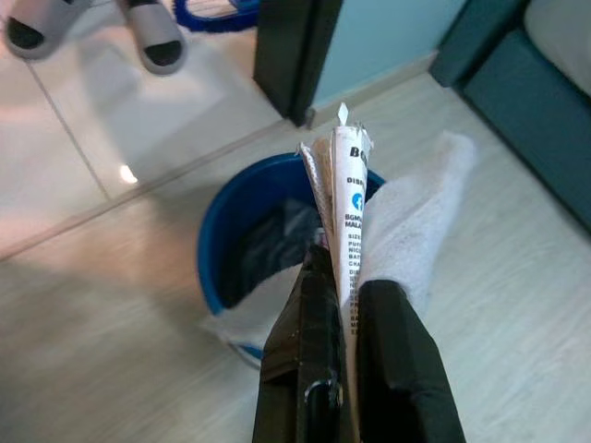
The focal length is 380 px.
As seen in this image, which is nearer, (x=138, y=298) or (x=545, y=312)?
(x=138, y=298)

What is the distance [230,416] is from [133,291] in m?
0.263

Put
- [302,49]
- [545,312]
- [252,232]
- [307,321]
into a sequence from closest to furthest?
1. [307,321]
2. [252,232]
3. [302,49]
4. [545,312]

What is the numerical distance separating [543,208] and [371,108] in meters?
0.477

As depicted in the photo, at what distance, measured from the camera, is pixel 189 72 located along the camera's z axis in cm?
86.0

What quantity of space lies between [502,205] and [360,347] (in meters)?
0.940

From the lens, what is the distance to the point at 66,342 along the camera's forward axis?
59.5 cm

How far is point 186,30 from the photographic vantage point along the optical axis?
2.966ft

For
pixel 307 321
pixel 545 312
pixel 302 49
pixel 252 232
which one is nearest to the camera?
pixel 307 321

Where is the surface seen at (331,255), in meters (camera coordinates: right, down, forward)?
(0.008, 0.008, 0.094)

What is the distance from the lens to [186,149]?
2.574ft

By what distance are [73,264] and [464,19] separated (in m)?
0.955

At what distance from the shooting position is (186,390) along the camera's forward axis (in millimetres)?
603

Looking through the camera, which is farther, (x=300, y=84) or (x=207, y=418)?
(x=300, y=84)

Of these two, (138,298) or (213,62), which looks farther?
(213,62)

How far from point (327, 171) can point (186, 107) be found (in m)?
0.796

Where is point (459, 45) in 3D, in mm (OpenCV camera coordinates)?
(379, -420, 899)

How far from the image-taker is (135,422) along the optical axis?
574 millimetres

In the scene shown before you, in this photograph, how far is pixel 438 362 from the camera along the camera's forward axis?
67mm

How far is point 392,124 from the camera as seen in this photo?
91.6cm

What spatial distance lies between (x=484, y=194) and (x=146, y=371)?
2.608 feet

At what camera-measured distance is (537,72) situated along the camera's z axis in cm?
81.2

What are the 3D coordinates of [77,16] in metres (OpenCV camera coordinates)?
(-0.495, -0.458, 0.837)
